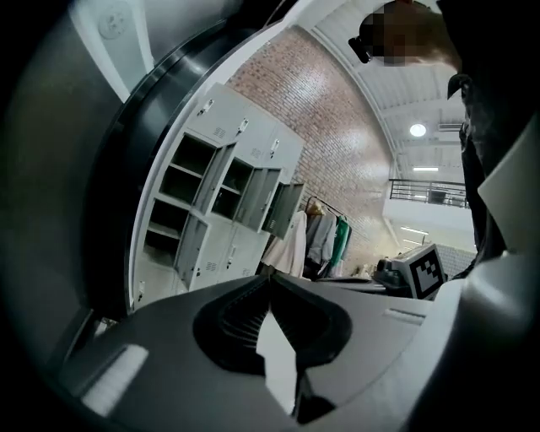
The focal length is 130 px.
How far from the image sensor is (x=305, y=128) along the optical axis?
1.570 metres

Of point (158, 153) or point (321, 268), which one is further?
point (321, 268)

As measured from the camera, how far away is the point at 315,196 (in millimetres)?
1856

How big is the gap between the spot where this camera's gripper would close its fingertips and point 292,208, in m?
0.764

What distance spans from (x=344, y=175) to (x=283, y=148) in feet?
5.835

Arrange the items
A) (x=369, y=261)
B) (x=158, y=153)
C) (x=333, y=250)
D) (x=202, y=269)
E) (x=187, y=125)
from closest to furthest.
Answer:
(x=158, y=153) → (x=187, y=125) → (x=202, y=269) → (x=333, y=250) → (x=369, y=261)

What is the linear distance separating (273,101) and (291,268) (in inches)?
77.90

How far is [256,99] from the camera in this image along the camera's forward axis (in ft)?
3.848

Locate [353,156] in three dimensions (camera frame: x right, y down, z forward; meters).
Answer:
(1.771, -1.222, 2.280)

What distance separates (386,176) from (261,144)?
517.5 centimetres

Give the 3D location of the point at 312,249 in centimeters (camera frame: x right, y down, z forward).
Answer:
(51.8, 43.2, 148.4)

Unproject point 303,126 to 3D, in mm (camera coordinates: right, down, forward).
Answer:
(462, -1231, 1543)

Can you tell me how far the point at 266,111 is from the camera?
855 mm

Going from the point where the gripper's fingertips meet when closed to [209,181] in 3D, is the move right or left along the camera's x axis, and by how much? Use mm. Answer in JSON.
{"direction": "left", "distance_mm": 349}

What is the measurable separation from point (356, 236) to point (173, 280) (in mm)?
3591

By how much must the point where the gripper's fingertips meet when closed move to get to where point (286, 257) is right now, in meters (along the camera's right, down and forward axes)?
(0.164, 0.411, 1.194)

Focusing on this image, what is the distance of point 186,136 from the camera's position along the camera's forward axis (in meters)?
0.656

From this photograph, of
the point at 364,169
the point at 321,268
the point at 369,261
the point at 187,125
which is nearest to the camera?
the point at 187,125

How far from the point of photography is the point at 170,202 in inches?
26.04

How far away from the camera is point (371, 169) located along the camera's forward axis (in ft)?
9.271

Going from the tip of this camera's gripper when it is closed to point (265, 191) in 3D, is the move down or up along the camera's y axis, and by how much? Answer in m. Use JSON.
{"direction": "up", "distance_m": 0.198}

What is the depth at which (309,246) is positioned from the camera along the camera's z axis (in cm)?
152.7

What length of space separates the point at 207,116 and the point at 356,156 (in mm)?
2906

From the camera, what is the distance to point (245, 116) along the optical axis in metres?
0.788

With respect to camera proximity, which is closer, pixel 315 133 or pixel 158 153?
pixel 158 153

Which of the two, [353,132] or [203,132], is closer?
[203,132]

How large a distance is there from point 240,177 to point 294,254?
0.928 meters
